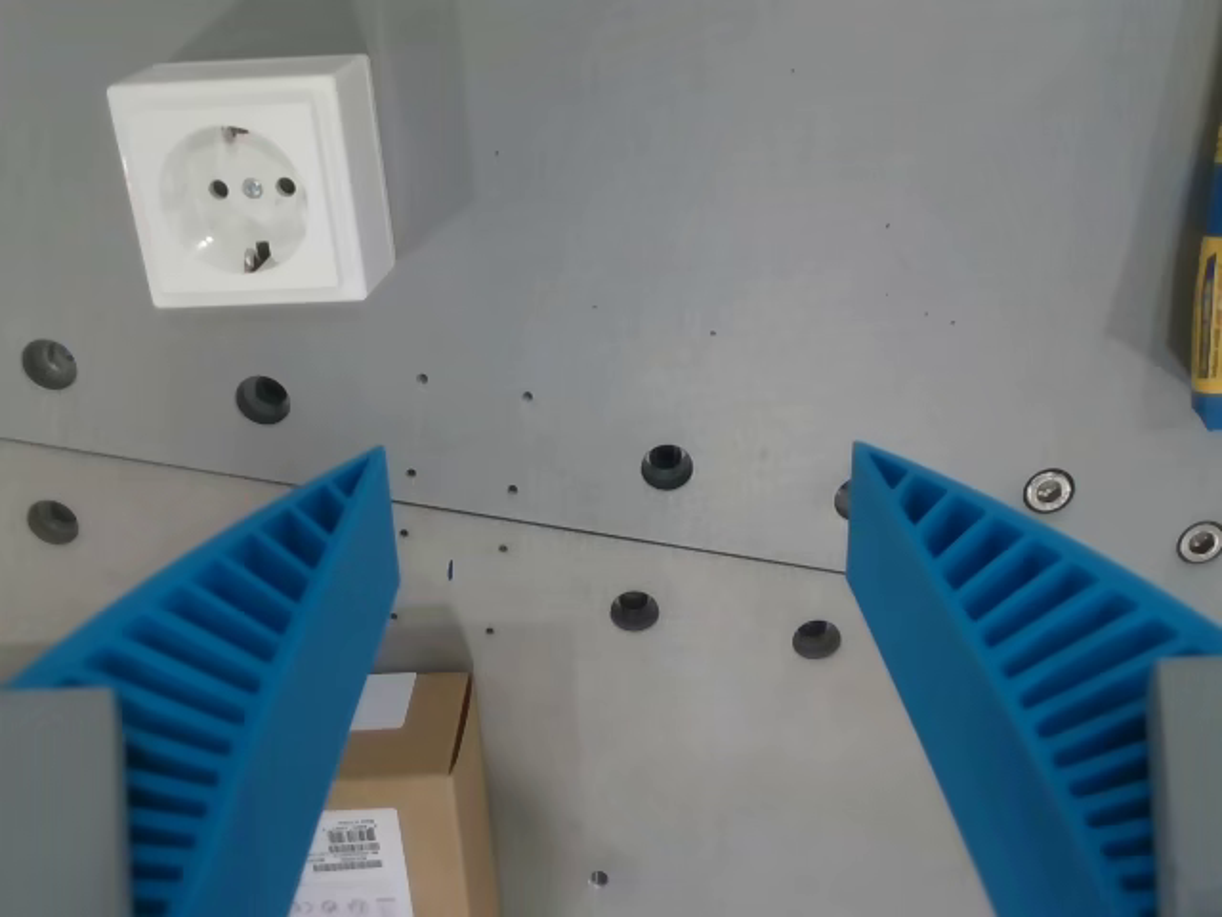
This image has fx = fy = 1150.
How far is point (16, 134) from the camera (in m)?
0.357
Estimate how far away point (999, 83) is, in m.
0.349
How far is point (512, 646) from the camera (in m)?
0.440
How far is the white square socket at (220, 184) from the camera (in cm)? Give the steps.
Real size ≈ 7.1 cm
Endpoints: (130, 192), (383, 171)
Size in pixels = √((383 - 130)² + (192 - 171)²) = 254 px
Depth = focal length × real size / size in pixels = 1150 × 7.1 / 254 = 32.1 cm
